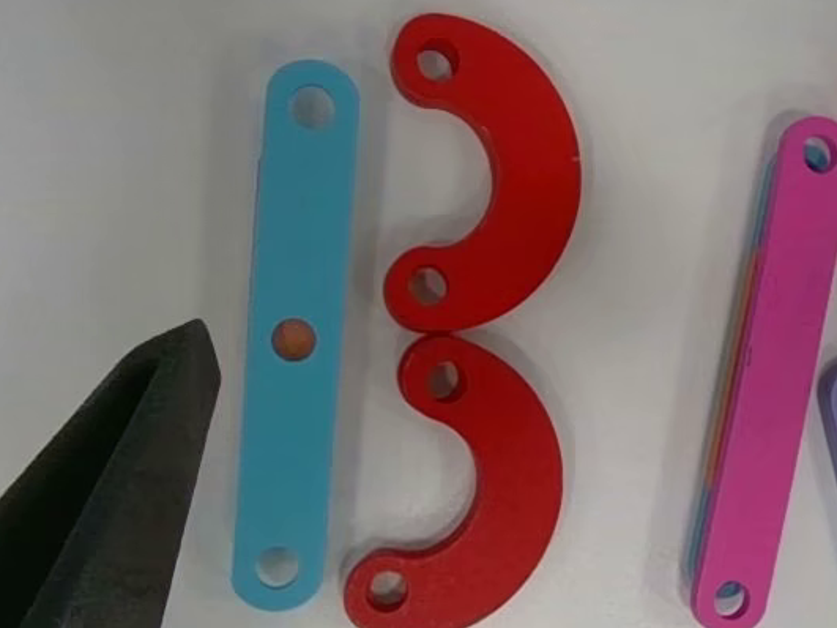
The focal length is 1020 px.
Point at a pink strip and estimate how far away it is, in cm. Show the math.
Position in the image: (806, 193)
Edges: (736, 368), (811, 383)
Span in the image = √((811 - 736)² + (383 - 368)²) = 76 px
True span ≈ 2.0 cm
Distance = focal length · true span / span in the image = 1020 · 2.0 / 76 = 26.8 cm
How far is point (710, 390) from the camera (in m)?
0.260
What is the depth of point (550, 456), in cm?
24.3
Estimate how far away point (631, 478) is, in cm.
25.6
